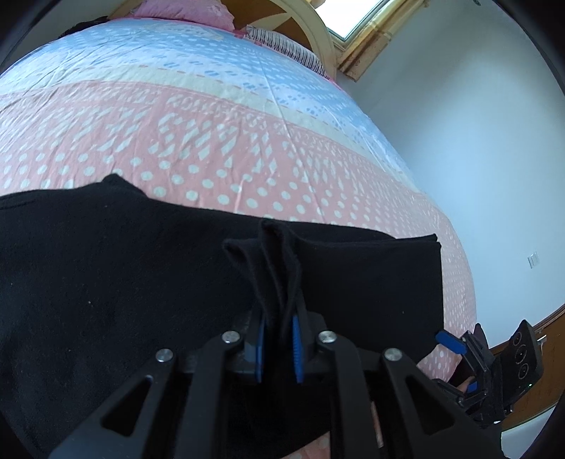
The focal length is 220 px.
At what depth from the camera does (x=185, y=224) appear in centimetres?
11.4

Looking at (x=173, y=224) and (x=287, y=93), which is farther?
(x=287, y=93)

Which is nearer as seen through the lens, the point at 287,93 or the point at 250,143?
the point at 250,143

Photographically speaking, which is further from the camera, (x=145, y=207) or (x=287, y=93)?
(x=287, y=93)

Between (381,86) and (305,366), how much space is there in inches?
95.63

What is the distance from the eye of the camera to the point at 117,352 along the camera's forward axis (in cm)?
7.0

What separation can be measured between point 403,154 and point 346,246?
1.94 meters

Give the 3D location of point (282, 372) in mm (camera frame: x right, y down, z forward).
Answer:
(4, 66, 95)

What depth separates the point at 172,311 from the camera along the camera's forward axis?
94 mm

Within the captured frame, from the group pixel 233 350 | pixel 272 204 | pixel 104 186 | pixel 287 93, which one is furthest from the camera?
pixel 287 93

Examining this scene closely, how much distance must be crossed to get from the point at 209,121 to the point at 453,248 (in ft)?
2.17

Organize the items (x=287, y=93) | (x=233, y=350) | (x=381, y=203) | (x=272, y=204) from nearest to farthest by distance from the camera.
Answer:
(x=233, y=350)
(x=272, y=204)
(x=381, y=203)
(x=287, y=93)

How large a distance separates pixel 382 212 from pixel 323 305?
0.21 m

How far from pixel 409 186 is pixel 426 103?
5.405ft

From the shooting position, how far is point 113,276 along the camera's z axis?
84 mm

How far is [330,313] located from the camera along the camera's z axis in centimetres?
14.1

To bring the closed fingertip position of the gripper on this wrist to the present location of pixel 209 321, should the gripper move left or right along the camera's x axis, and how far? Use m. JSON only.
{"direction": "left", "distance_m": 0.033}

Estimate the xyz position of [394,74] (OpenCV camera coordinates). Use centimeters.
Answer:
(117.9, -166.1, 142.3)

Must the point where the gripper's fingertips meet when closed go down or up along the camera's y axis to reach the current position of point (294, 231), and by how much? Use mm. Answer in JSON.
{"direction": "up", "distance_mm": 43}

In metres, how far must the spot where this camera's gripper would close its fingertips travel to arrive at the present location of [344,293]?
0.06

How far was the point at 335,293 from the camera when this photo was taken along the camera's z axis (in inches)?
5.80

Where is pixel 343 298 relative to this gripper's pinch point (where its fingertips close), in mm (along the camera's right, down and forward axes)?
(49, 7, 19)

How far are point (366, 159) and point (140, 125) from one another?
1.360 ft

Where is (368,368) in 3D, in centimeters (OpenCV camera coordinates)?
(3.4, 4.7, 6.5)

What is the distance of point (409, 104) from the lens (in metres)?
1.46

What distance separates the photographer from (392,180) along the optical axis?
44.7 cm

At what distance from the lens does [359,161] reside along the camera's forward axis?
1.223 ft
